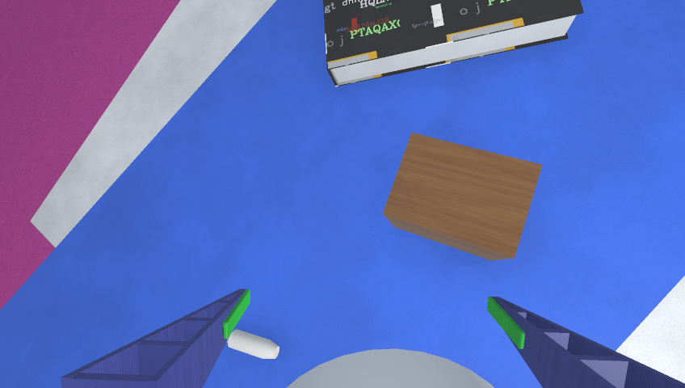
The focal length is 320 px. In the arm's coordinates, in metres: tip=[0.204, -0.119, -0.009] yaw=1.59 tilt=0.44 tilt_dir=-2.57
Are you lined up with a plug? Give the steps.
Plug: pixel (253, 344)
Spot straight below the gripper: (381, 292)
Offset right in the image: about -0.074 m
Offset up in the image: about -0.032 m
Image right, in the arm's axes = (cos(yaw), sin(yaw)) = (cos(1.59), sin(1.59)) = (-0.019, 1.000)
Image up, in the arm's axes = (-sin(yaw), cos(yaw)) = (-1.000, -0.019)
Move = offset right * image right + offset up * image up = -0.074 * (-0.019, 1.000) + (-0.032) * (-1.000, -0.019) = (0.033, -0.073) m
New position = tip + move = (0.204, -0.119) + (0.033, -0.073) = (0.237, -0.192) m
Distance to move = sqrt(0.033^2 + (-0.073)^2) = 0.080 m
Lined up (within 0.02 m)? 0.080 >= 0.02, so no
